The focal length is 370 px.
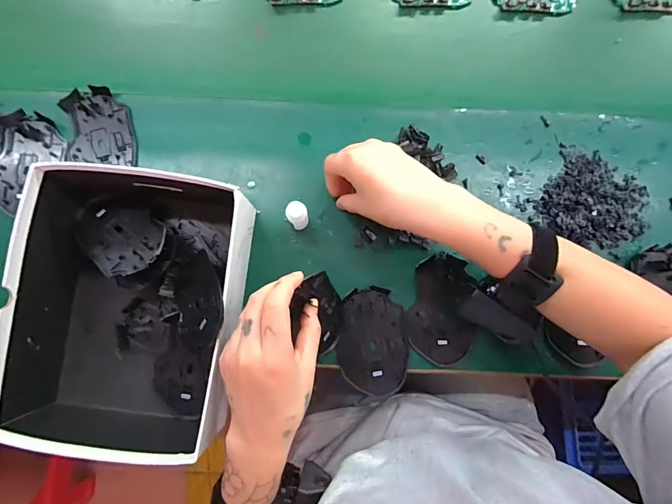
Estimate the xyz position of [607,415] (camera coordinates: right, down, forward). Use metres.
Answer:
(0.230, 0.139, 0.318)

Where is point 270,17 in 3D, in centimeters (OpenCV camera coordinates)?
(-8.2, -28.9, 46.6)

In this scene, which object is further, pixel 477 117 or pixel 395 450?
pixel 477 117

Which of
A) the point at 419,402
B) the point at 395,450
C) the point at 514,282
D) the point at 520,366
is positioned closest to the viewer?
the point at 514,282

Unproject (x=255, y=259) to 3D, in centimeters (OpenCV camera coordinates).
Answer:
(-9.0, 0.9, 41.5)

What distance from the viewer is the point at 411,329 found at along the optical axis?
41.1 centimetres

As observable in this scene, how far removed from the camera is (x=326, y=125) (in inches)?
17.29

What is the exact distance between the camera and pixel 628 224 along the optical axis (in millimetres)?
430

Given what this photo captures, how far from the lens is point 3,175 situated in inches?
16.26

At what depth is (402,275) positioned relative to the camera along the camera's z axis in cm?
41.6

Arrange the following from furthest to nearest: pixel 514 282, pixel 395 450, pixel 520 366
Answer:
pixel 520 366
pixel 395 450
pixel 514 282

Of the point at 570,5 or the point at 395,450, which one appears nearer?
the point at 395,450

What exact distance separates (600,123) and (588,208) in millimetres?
108

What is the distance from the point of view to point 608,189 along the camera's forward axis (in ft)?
1.418

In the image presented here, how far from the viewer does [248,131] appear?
0.433 meters

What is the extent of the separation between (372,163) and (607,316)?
22.9cm

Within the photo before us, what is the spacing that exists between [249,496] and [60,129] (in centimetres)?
43.7

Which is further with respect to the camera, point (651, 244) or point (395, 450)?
point (651, 244)

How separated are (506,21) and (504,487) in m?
0.507

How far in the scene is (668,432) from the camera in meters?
0.254

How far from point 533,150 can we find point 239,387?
406 mm

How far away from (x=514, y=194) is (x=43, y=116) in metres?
0.541

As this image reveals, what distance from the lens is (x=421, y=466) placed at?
33.7 centimetres
